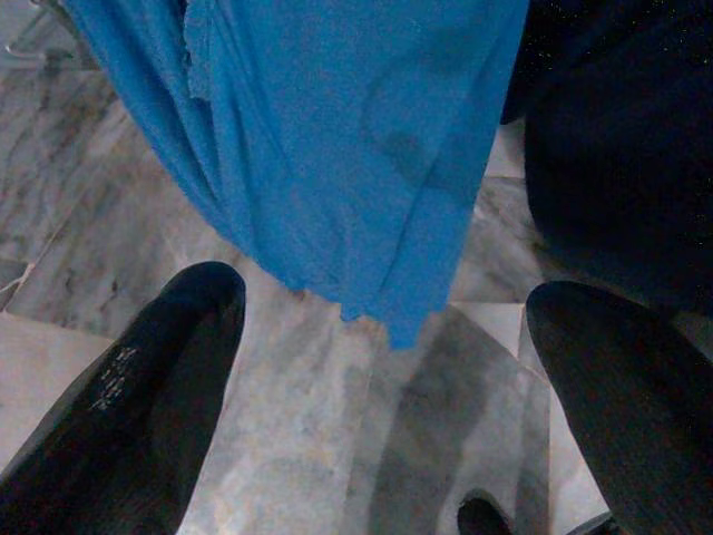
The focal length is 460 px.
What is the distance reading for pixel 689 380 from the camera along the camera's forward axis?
2.54 inches

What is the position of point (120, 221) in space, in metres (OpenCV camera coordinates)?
(-0.446, -0.086, 0.829)

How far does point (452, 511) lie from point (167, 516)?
0.662m

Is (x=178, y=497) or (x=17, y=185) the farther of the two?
(x=17, y=185)

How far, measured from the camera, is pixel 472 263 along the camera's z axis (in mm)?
822

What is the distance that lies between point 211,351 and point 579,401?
6.7 centimetres

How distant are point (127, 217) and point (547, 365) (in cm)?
88.5

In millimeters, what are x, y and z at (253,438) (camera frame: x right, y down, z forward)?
(-159, 252, 661)

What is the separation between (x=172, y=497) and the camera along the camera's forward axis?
6.9 centimetres

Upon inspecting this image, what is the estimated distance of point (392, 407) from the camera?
691 mm

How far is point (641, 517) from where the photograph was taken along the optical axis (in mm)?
66

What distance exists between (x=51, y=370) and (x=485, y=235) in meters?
0.777

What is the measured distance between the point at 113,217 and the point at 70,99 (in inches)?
12.13

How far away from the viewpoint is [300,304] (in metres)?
0.761

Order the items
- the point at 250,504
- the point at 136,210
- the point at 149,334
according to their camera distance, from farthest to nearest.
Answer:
the point at 136,210 > the point at 250,504 > the point at 149,334

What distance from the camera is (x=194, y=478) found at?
0.079 m

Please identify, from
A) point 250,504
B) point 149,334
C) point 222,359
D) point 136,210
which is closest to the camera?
point 149,334

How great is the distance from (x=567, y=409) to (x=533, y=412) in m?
0.686

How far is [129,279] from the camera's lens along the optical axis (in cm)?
78.4

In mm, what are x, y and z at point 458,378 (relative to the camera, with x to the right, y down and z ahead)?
(155, 176, 717)

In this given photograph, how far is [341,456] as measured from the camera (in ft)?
2.156

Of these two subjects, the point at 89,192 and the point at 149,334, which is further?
the point at 89,192
